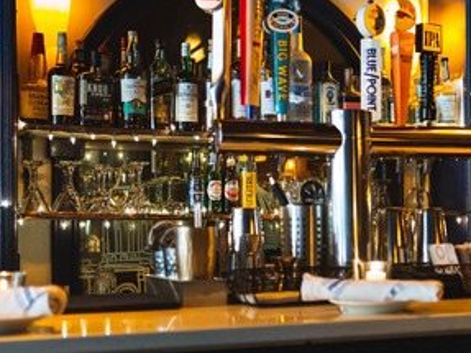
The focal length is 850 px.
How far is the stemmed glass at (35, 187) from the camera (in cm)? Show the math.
Opposite edges: (34, 160), (35, 215)
True size ~ 19.4 cm
Size in the image = sqrt((35 - 34)**2 + (215 - 160)**2) = 55 px
Depth = focal length * true size / size in the image = 850 * 19.4 / 55 = 299.8 cm
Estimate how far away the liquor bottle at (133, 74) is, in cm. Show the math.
Opposite edges: (134, 30), (133, 128)
True size ~ 36.6 cm
Size in the image = sqrt((134 - 133)**2 + (128 - 30)**2) = 98 px
Depth = focal length * true size / size in the image = 850 * 36.6 / 98 = 317.4 cm
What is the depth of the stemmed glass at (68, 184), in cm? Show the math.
Opposite edges: (70, 160), (68, 213)
True size ~ 19.3 cm
Size in the image = sqrt((70 - 68)**2 + (213 - 160)**2) = 53 px
Depth = focal length * true size / size in the image = 850 * 19.3 / 53 = 309.5 cm
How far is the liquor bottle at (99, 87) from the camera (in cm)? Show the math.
Opposite edges: (99, 46), (101, 126)
True size ~ 29.4 cm
Size in the image = sqrt((101 - 99)**2 + (126 - 46)**2) = 80 px
Depth = focal length * true size / size in the image = 850 * 29.4 / 80 = 312.4 cm
